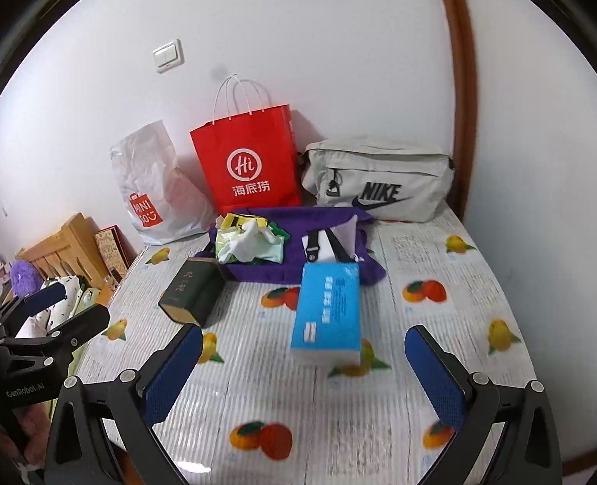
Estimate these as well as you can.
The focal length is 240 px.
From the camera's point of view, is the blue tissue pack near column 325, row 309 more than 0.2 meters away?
yep

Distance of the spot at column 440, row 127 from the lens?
It's roughly 0.553 meters from the lens.

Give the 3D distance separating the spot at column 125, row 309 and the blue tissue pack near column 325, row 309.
Estimated: 0.464 meters.

